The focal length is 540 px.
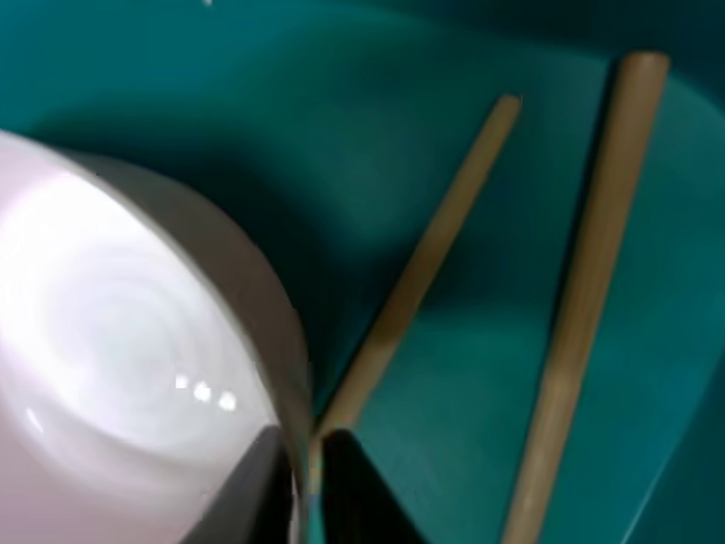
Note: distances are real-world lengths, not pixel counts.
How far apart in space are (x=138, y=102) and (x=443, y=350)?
0.09m

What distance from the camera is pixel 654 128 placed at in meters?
0.10

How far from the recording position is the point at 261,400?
126 mm

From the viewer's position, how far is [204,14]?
0.352ft

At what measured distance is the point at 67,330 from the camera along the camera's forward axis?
12.8 cm

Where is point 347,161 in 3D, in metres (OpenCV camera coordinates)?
(-0.003, -0.023, 0.111)

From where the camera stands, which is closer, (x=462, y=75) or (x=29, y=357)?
(x=462, y=75)

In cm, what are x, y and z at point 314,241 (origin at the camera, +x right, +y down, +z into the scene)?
(-1.1, -0.7, 11.7)

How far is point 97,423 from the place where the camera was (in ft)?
0.44

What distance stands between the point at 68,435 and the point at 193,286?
0.192 ft

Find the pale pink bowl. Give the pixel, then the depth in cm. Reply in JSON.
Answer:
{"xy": [29, 329], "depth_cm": 12.9}

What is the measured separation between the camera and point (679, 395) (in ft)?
0.37

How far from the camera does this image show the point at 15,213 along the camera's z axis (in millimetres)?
118

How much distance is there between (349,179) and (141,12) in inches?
2.27

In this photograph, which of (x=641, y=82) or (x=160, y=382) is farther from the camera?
(x=160, y=382)

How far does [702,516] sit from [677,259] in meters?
0.05

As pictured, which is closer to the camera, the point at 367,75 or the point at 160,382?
the point at 367,75

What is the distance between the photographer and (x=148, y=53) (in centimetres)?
11.2
